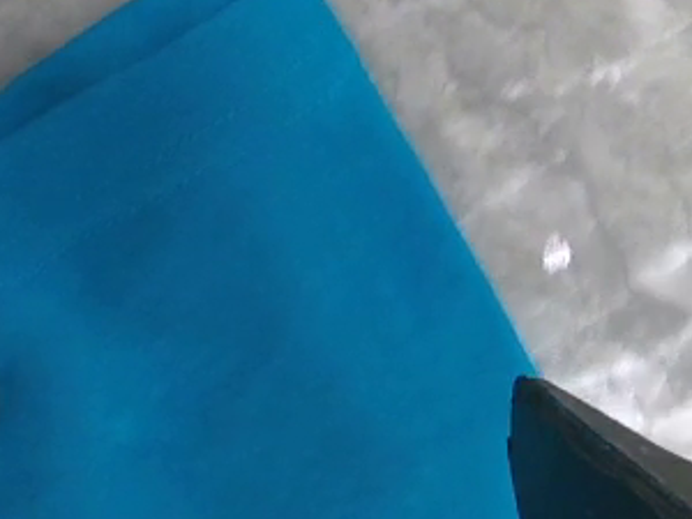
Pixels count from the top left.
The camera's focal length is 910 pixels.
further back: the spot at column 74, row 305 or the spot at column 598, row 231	The spot at column 598, row 231
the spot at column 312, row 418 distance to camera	0.178 m
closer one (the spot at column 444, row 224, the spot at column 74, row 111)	The spot at column 74, row 111
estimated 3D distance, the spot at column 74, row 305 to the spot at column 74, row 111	0.034 m
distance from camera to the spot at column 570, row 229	0.184 m
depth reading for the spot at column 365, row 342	0.175 m
